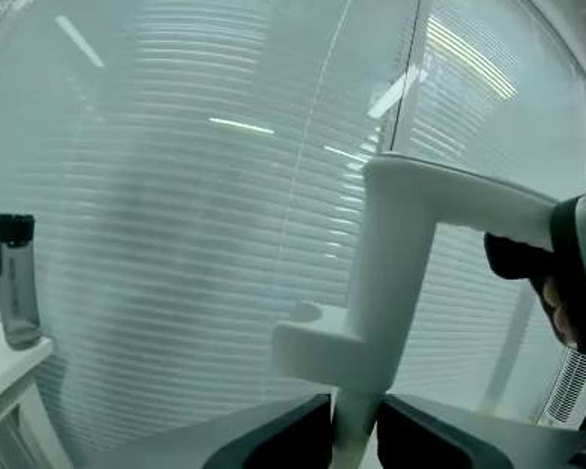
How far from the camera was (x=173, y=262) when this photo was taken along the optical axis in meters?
0.371

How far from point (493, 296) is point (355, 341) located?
63.1 centimetres

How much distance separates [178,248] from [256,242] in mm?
127

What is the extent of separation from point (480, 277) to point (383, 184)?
564 mm

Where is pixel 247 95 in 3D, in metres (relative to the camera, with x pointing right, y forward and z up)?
(-0.084, 0.376, 0.231)

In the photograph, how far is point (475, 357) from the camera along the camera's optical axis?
0.427m

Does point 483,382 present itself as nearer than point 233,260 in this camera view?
No

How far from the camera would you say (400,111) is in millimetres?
399

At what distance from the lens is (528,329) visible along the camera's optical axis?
1.480ft

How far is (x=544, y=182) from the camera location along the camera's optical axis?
1.456ft

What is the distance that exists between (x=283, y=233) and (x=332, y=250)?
0.089m

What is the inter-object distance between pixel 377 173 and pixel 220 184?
13.53 inches

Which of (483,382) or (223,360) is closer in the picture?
(223,360)

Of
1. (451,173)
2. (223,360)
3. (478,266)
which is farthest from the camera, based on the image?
(478,266)

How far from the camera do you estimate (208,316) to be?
0.375m

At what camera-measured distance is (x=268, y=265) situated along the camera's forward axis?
0.384 metres

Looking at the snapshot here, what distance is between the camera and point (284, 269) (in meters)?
0.386

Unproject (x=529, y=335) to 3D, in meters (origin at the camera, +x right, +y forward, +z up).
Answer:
(0.806, 0.452, -0.323)

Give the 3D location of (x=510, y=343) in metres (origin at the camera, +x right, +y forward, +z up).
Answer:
(0.673, 0.442, -0.324)

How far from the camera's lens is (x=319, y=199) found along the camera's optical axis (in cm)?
39.1

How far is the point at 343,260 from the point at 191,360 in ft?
1.076

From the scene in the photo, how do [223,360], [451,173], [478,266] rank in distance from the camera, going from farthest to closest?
[478,266] → [223,360] → [451,173]

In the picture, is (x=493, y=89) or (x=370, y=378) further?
(x=493, y=89)
